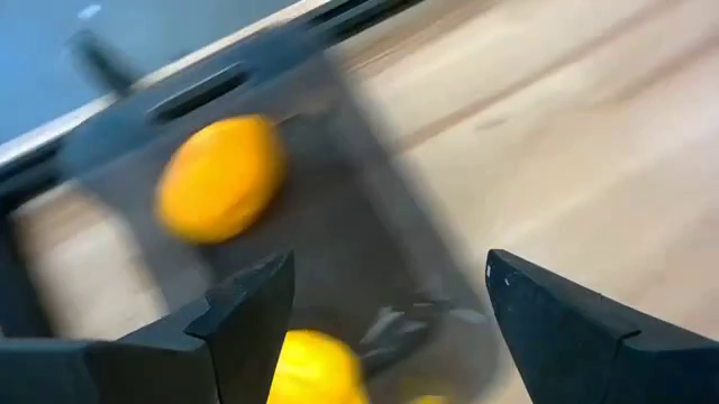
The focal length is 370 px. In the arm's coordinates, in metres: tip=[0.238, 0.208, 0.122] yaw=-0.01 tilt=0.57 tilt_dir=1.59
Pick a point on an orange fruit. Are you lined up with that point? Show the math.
Orange fruit: pixel (219, 177)
Spot straight below the gripper: (382, 278)
Error right in the image ≈ -0.089 m
Error up in the image ≈ 0.052 m
Image right, in the arm's axes = (cos(yaw), sin(yaw)) = (cos(-0.01), sin(-0.01)) = (1.000, -0.010)
Image up, in the arm's axes = (-sin(yaw), cos(yaw)) = (0.010, 1.000)
Move = error right · image right + error up · image up = -0.089 · (1.000, -0.010) + 0.052 · (0.010, 1.000) = (-0.088, 0.053) m
Target = tip + move = (0.238, 0.208) + (-0.088, 0.053) = (0.150, 0.261) m
Distance to move = √((-0.088)² + 0.053²) = 0.103 m
Lined up (within 0.02 m)? 0.103 ≥ 0.02, so no
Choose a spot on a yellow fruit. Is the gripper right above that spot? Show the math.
Yellow fruit: pixel (320, 365)
Spot straight below the gripper: (382, 278)
Error right in the image ≈ -0.034 m
Error up in the image ≈ -0.044 m
Image right, in the arm's axes = (cos(yaw), sin(yaw)) = (cos(-0.01), sin(-0.01)) = (1.000, -0.010)
Image up, in the arm's axes = (-sin(yaw), cos(yaw)) = (0.010, 1.000)
Move = error right · image right + error up · image up = -0.034 · (1.000, -0.010) + (-0.044) · (0.010, 1.000) = (-0.034, -0.044) m
Target = tip + move = (0.238, 0.208) + (-0.034, -0.044) = (0.204, 0.164) m
Distance to move = √((-0.034)² + (-0.044)²) = 0.056 m
Lined up (within 0.02 m)? 0.056 ≥ 0.02, so no
